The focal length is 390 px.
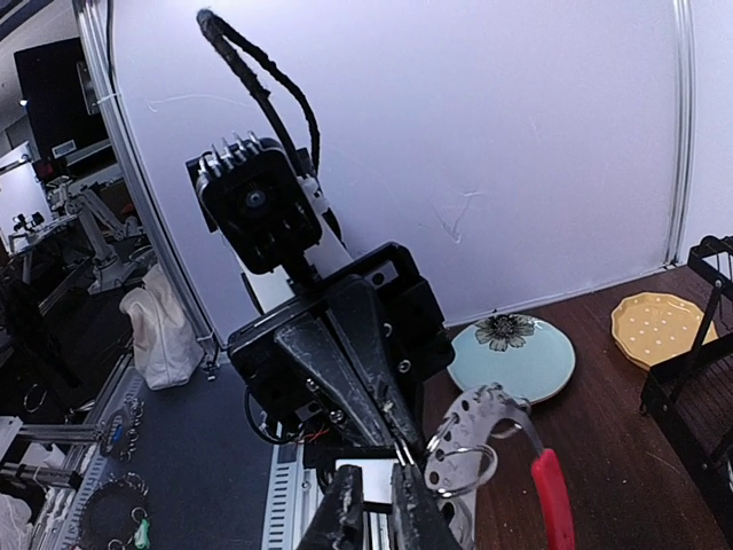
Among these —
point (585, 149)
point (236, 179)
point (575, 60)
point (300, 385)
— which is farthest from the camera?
point (585, 149)

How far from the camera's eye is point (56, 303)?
2941 mm

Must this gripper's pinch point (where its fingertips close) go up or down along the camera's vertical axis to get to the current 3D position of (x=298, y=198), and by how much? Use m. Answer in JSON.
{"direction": "up", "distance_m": 0.082}

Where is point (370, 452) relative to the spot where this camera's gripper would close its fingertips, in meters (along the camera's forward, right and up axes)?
(0.020, -0.002, -0.001)

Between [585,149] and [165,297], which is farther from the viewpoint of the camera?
[165,297]

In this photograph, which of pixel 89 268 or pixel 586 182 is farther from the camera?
pixel 89 268

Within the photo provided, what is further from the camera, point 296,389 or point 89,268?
point 89,268

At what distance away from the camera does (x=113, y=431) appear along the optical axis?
57.2 cm

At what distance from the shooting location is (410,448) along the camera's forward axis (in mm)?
108

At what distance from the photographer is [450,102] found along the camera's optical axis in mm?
563

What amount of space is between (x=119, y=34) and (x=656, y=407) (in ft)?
3.088

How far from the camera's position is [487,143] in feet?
1.959

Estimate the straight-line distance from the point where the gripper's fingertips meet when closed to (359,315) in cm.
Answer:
7.1

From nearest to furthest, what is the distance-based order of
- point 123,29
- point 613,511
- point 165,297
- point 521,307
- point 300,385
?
1. point 300,385
2. point 613,511
3. point 123,29
4. point 165,297
5. point 521,307

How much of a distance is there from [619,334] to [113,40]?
946mm

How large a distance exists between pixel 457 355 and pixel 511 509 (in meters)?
0.266

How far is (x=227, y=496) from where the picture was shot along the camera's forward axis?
0.446 m

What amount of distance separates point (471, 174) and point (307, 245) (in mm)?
527

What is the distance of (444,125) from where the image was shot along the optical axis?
0.581m

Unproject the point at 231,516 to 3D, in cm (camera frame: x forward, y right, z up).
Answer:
(41.9, -18.4, -32.1)

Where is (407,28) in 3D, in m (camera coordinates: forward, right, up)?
(0.502, 0.053, 0.363)

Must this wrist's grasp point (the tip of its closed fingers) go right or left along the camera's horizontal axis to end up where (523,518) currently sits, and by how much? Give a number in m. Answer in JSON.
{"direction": "right", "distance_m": 0.169}

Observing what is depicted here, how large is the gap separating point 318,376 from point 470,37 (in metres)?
0.572

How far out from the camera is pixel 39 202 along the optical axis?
2.894 metres

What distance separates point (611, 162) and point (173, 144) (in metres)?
0.770

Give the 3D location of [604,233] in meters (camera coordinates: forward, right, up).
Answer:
(0.681, 0.464, 0.077)

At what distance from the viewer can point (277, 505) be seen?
428 millimetres
